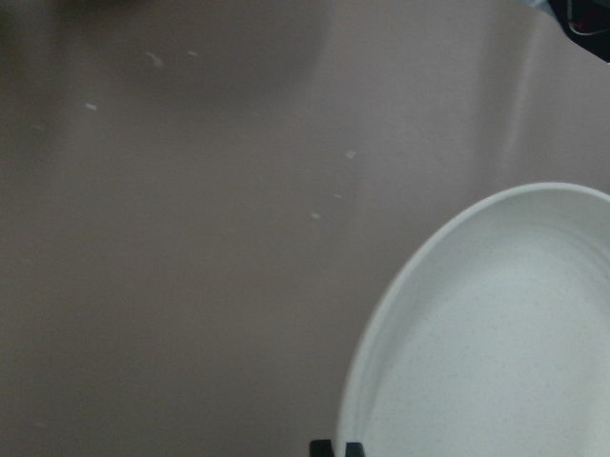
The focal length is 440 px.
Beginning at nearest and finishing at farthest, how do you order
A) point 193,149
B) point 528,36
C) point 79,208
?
point 79,208 → point 193,149 → point 528,36

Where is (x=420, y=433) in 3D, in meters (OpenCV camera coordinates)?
(0.046, 0.080, 0.175)

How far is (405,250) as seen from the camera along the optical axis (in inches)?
14.75

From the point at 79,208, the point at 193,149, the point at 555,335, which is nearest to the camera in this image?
the point at 555,335

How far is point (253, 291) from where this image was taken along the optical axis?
33.1cm

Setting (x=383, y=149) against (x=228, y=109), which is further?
(x=383, y=149)

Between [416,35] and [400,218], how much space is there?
0.16 meters

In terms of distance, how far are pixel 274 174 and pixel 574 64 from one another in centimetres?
34.2

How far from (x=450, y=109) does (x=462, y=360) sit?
0.27 metres

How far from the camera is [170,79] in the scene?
318mm

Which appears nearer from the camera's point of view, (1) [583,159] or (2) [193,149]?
(2) [193,149]

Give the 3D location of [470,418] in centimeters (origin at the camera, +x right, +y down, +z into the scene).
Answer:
(6.8, 7.8, 18.4)

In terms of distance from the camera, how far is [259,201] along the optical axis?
0.34 m

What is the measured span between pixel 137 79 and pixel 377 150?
0.19 meters

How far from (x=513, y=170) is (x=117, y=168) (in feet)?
1.13

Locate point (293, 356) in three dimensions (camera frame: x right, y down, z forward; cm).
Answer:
(-0.9, 9.6, 33.8)

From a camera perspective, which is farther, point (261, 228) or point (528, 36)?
point (528, 36)

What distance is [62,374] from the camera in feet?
0.94

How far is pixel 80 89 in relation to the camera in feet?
0.98

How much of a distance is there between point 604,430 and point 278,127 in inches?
10.78

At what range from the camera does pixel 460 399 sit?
18.3cm

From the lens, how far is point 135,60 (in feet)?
1.02

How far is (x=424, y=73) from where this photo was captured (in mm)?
389
